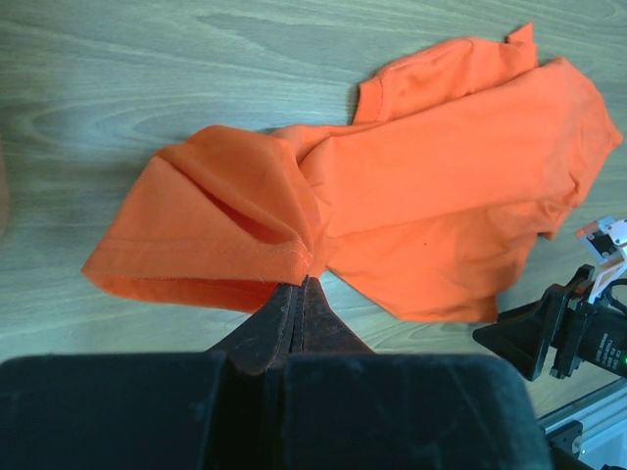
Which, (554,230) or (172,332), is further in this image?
(554,230)

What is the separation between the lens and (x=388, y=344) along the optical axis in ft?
1.305

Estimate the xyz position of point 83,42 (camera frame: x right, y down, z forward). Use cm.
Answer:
(-14.4, -12.3, 23.5)

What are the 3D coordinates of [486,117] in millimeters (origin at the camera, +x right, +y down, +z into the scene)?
(173, -125, 387)

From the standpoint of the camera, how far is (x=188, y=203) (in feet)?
0.561

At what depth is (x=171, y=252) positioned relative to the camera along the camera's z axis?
0.158 meters

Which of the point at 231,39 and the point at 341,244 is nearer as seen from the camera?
the point at 231,39

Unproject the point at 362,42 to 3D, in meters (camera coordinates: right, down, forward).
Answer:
(0.040, -0.170, 0.327)

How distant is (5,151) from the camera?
22.6 centimetres

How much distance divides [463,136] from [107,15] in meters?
0.313

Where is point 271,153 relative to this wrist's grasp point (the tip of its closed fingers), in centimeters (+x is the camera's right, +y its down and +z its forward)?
(-1.6, -6.0, 4.1)

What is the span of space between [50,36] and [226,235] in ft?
0.609

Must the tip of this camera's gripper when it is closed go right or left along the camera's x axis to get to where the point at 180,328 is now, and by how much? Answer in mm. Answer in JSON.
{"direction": "left", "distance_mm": 98}

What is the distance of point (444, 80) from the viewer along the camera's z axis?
369 mm

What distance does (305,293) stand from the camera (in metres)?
0.118

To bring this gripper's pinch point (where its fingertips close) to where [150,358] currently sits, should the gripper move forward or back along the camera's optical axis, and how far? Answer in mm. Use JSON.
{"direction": "back", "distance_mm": 116}

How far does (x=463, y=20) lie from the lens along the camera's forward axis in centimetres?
37.5

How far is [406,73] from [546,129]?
206mm

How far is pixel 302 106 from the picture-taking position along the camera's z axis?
0.310m

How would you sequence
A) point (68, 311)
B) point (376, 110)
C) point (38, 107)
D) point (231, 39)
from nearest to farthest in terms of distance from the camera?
point (38, 107) < point (68, 311) < point (231, 39) < point (376, 110)

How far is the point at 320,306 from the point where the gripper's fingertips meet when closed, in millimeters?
44

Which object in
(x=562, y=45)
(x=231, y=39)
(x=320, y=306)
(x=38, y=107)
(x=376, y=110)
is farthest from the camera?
(x=562, y=45)

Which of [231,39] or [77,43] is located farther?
[231,39]

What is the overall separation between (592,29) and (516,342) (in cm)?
40.4

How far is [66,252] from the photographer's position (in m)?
0.249

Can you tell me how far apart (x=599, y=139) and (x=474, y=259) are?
27.0 centimetres

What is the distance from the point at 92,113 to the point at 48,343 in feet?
0.507
